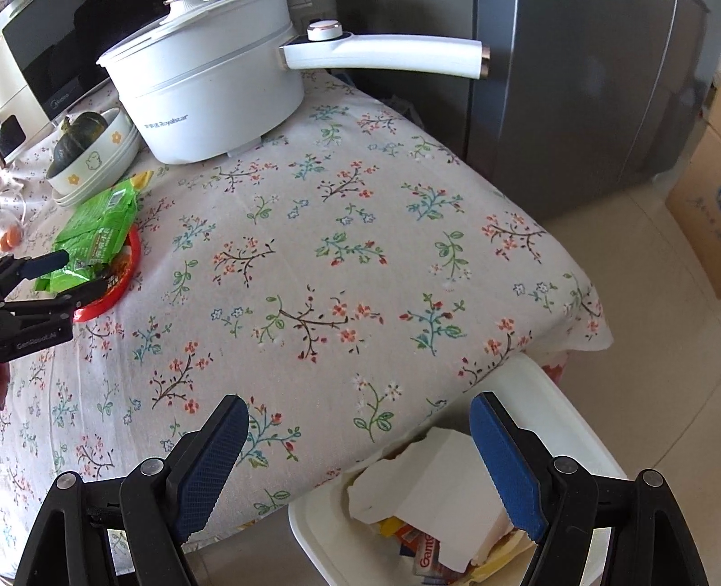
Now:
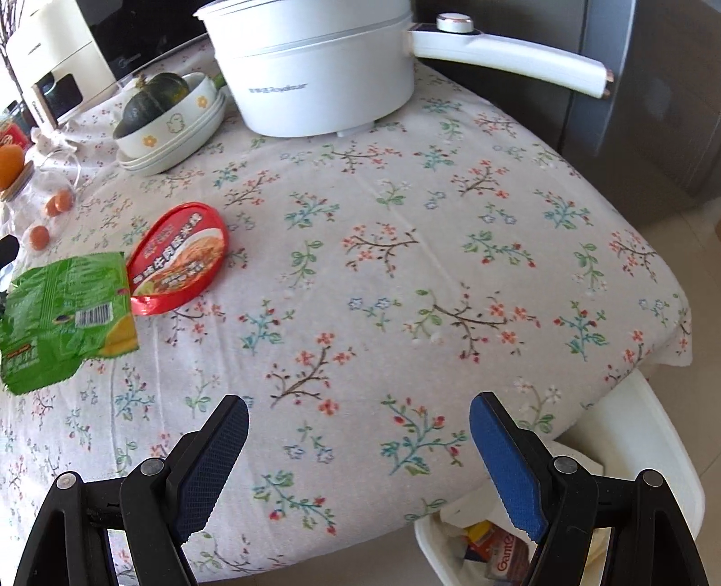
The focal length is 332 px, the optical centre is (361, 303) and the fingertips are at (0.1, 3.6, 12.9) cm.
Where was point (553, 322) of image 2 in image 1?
[399, 317]
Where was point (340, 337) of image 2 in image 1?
[202, 345]
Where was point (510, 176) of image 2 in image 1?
[379, 174]
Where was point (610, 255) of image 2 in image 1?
[481, 241]
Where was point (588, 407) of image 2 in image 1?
[438, 403]
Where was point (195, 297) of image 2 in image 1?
[105, 319]
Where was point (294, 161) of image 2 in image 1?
[188, 186]
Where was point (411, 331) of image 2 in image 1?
[258, 336]
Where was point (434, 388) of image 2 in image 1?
[274, 387]
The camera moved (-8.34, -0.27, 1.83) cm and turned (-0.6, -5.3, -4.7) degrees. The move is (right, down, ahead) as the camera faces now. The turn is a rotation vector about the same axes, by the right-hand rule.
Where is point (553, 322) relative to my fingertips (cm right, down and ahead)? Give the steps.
In image 1: (399, 317)
Lens distortion: too large to triangulate
Estimated depth ≈ 19.3 cm
Right of the camera ≈ 12.6 cm
Down from the camera ≈ 1.2 cm
From the fingertips = (right, down, depth) − fingertips = (12.6, 1.2, 19.3) − (0.1, 3.6, 12.9) = (12.5, -2.4, 6.4) cm
Is that point where the fingertips would close? no
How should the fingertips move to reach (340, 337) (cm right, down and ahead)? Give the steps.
In image 1: (202, 345)
Lens distortion: too large to triangulate
Estimated depth ≈ 21.2 cm
Right of the camera = (x − centre x) × depth / focal length = (340 − 361) × 21.2 / 332 = -1.3 cm
Down from the camera = (y − centre y) × depth / focal length = (337 − 303) × 21.2 / 332 = 2.2 cm
From the fingertips = (right, down, depth) − fingertips = (-1.3, 2.2, 21.2) − (0.1, 3.6, 12.9) = (-1.4, -1.4, 8.3) cm
Is that point where the fingertips would close? no
